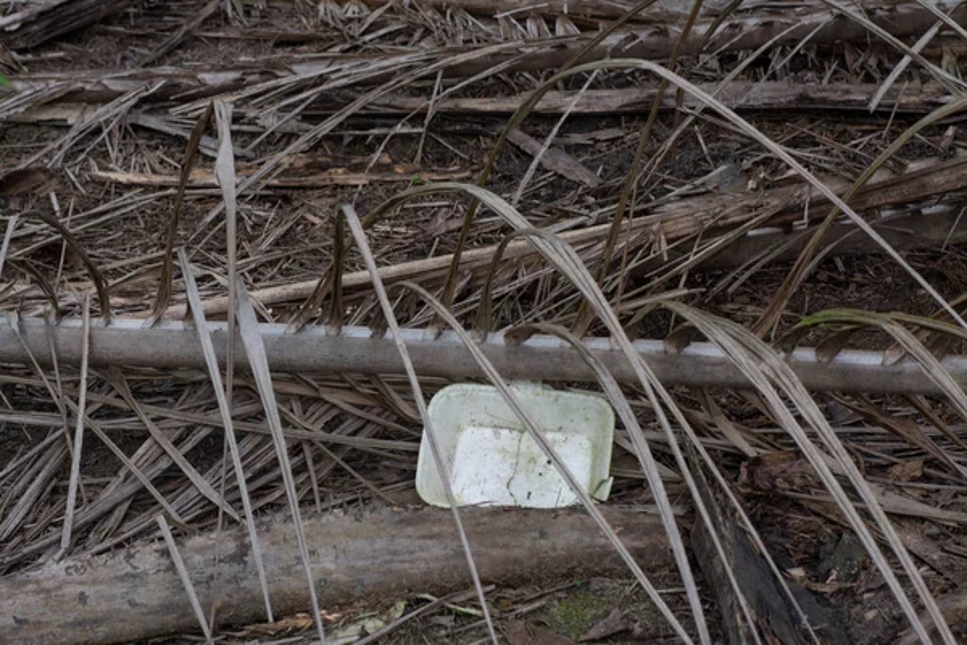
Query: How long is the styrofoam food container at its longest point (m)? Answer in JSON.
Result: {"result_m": 0.18}
